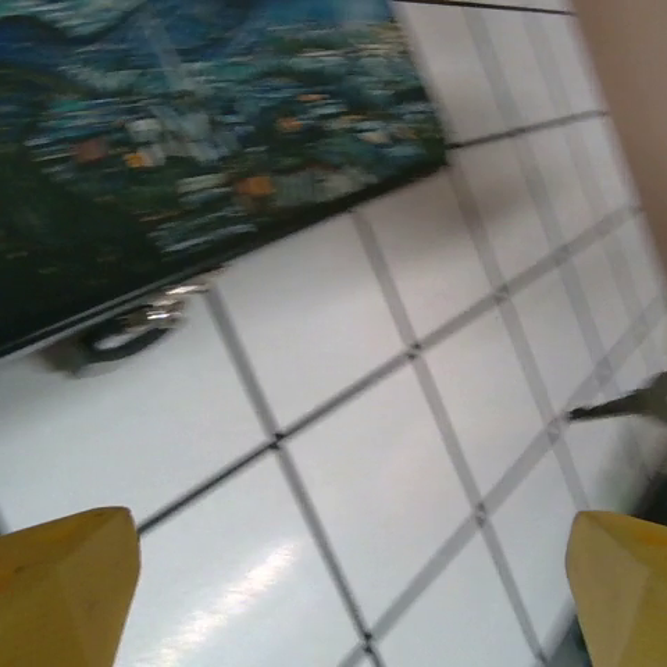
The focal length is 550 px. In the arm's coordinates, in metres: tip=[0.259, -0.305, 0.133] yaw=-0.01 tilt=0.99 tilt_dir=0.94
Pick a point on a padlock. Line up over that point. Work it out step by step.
Padlock: at (125, 328)
Where the gripper would land: (103, 517)
Gap right in the picture ≈ -0.018 m, ignoring height (the point only appears right of the landing spot because of the viewpoint)
Gap up in the picture ≈ 0.050 m
Picture right, in the arm's axes = (cos(yaw), sin(yaw)) = (cos(-0.01), sin(-0.01)) = (1.000, -0.010)
Picture up, in the arm's axes = (-sin(yaw), cos(yaw)) = (0.010, 1.000)
Move = gap right · picture right + gap up · picture up = -0.018 · (1.000, -0.010) + 0.050 · (0.010, 1.000) = (-0.017, 0.050) m
Target = tip + move = (0.259, -0.305) + (-0.017, 0.050) = (0.242, -0.255) m
Distance to move = √((-0.017)² + 0.050²) = 0.053 m
Lined up before the move (within 0.02 m)? 0.053 ≥ 0.02, so no
